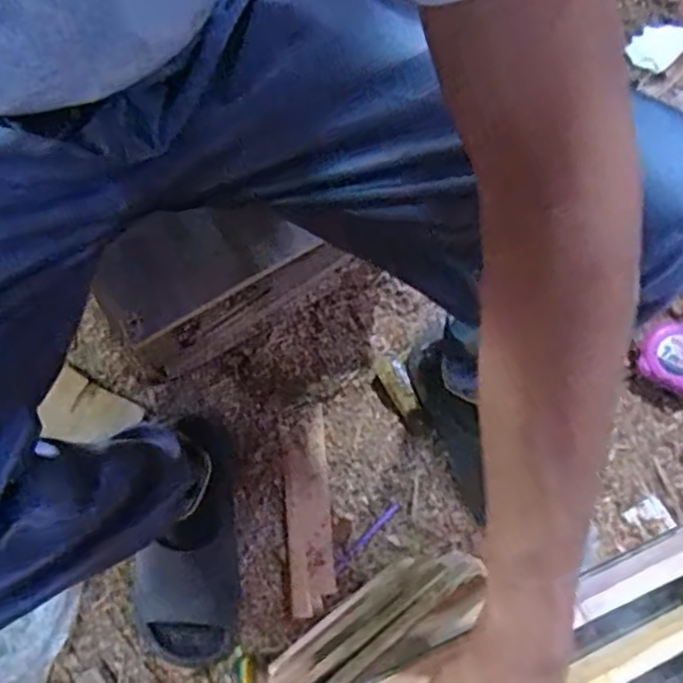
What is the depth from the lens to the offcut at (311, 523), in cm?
73.3
